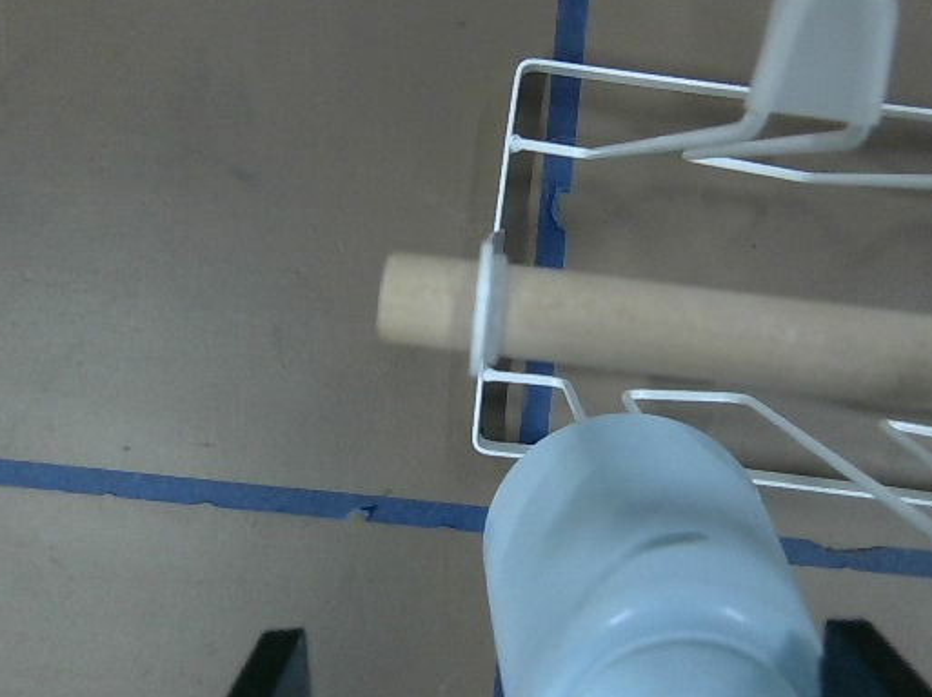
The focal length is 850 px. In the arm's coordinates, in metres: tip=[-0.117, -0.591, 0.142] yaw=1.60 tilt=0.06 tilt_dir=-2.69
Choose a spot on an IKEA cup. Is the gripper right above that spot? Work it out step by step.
IKEA cup: at (640, 594)
Spot straight below the gripper: (559, 643)
Offset right in the image ≈ 0.013 m
Offset up in the image ≈ 0.014 m
Image right, in the arm's axes = (cos(yaw), sin(yaw)) = (cos(1.60), sin(1.60)) = (-0.029, 1.000)
Image up, in the arm's axes = (-sin(yaw), cos(yaw)) = (-1.000, -0.029)
Move = offset right * image right + offset up * image up = 0.013 * (-0.029, 1.000) + 0.014 * (-1.000, -0.029) = (-0.014, 0.013) m
New position = tip + move = (-0.117, -0.591) + (-0.014, 0.013) = (-0.131, -0.578) m
Distance to move = sqrt((-0.014)^2 + 0.013^2) = 0.019 m
Lined up (within 0.02 m)? 0.019 < 0.02, so yes
